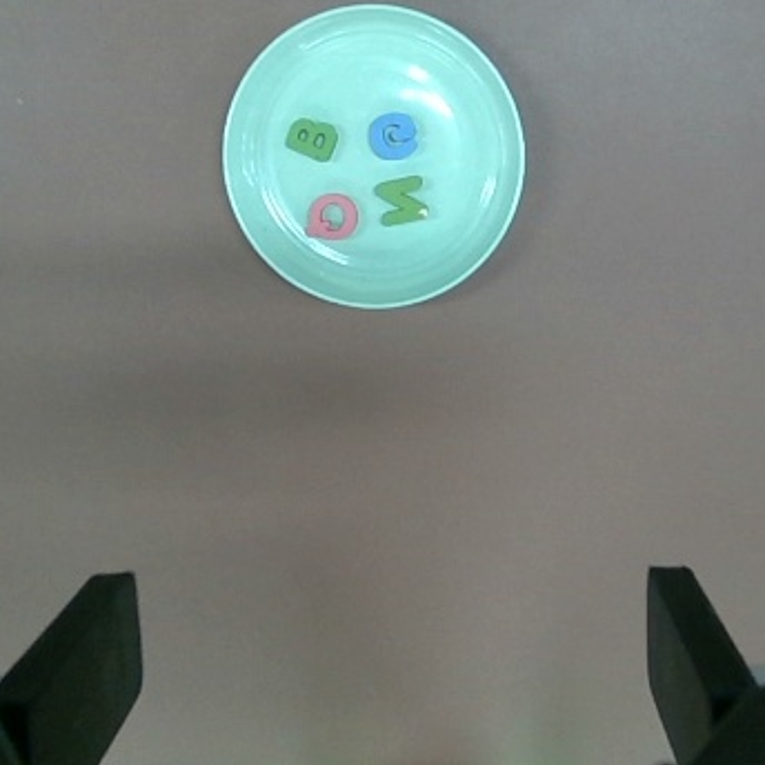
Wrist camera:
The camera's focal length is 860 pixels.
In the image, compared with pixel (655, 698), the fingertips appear higher.
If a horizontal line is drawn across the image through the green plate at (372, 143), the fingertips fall below it.
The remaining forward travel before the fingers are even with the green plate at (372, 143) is 0.434m.
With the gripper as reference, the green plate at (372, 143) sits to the left.
